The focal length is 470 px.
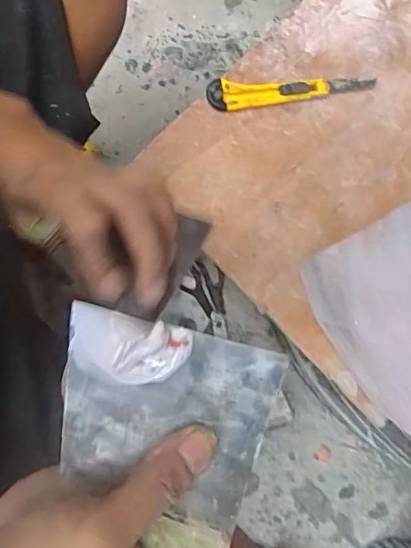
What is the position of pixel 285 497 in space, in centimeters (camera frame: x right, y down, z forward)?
(9.8, 28.2, 79.0)

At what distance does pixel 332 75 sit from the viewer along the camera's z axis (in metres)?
0.548

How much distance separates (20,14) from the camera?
35.3 centimetres

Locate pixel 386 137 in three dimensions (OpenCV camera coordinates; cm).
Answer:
(20.7, -17.0, 55.5)

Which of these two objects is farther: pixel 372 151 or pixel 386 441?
pixel 386 441

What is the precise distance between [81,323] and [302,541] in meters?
0.637

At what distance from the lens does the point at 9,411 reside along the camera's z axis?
36.4 cm

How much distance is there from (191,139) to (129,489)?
370 millimetres

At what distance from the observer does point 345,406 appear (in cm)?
64.3

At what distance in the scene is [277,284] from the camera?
0.521 m

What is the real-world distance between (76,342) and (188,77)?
0.671 m

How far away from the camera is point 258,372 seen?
272 mm

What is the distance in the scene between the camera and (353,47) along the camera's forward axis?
562 millimetres

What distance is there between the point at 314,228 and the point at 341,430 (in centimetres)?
38.1

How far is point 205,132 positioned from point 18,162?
0.284 meters

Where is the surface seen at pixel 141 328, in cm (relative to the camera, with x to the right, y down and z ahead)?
(-3.7, 2.3, 26.6)

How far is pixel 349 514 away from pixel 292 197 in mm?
488

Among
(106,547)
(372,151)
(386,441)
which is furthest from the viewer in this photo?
(386,441)

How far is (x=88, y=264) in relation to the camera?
0.262 meters

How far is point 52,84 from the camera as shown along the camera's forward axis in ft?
1.301

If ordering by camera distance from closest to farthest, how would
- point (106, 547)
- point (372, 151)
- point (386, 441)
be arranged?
point (106, 547)
point (372, 151)
point (386, 441)

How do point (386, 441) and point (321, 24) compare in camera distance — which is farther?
point (386, 441)

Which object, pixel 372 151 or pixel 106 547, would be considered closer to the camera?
pixel 106 547
